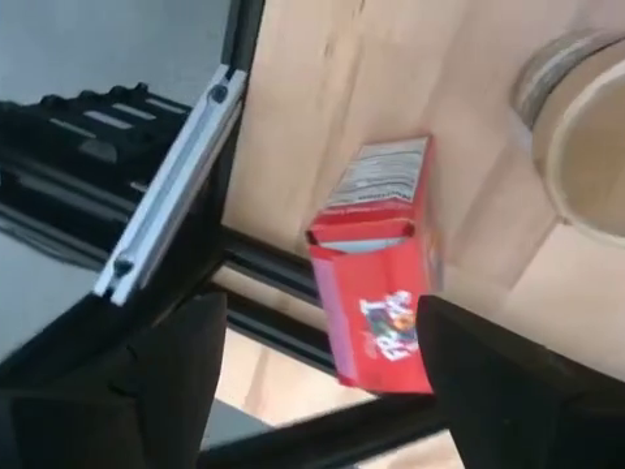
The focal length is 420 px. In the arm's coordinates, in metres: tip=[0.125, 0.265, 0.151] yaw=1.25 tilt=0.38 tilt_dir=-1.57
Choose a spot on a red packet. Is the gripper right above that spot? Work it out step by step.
Red packet: pixel (373, 240)
Spot straight below the gripper: (357, 252)
Gap right in the image ≈ 0.004 m
Gap up in the image ≈ 0.004 m
Image right, in the arm's axes = (cos(yaw), sin(yaw)) = (cos(1.25), sin(1.25)) = (0.315, 0.949)
Image up, in the arm's axes = (-sin(yaw), cos(yaw)) = (-0.949, 0.315)
Move = gap right × image right + gap up × image up = 0.004 × (0.315, 0.949) + 0.004 × (-0.949, 0.315) = (-0.003, 0.005) m
Goal = tip + move = (0.125, 0.265) + (-0.003, 0.005) = (0.122, 0.270) m
Length of the move = √((-0.003)² + 0.005²) = 0.006 m
Lined up (within 0.02 m)? 0.006 < 0.02, so yes
